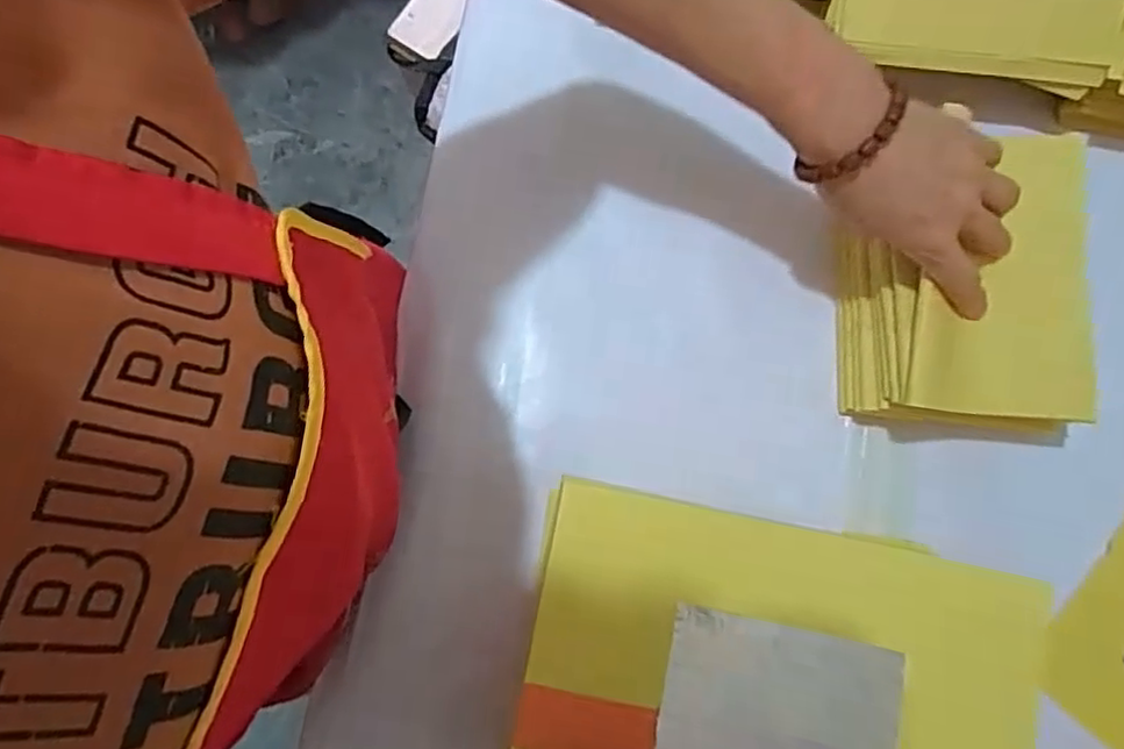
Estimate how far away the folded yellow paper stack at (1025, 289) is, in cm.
43.5
